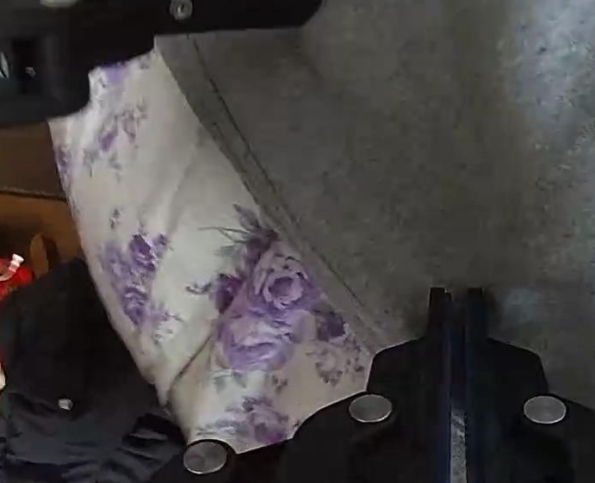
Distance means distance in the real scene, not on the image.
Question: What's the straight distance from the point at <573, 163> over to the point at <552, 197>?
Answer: 9 millimetres.

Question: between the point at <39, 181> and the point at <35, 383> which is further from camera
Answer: The point at <39, 181>.

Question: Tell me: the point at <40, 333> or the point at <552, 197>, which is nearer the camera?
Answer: The point at <552, 197>.

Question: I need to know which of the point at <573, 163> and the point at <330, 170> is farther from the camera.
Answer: The point at <330, 170>.

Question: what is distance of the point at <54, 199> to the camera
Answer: 1530 millimetres.

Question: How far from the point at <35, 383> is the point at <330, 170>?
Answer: 458 millimetres.

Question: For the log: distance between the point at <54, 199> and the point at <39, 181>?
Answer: 115 millimetres.

